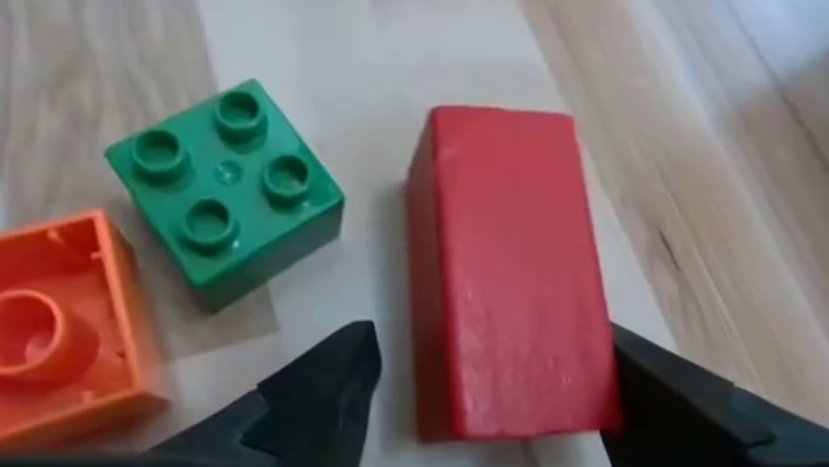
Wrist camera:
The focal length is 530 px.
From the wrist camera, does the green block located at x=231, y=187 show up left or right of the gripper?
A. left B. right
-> A
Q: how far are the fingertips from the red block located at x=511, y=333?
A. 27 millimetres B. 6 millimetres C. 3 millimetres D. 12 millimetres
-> A
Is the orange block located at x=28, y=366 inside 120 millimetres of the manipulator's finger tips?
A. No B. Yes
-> B
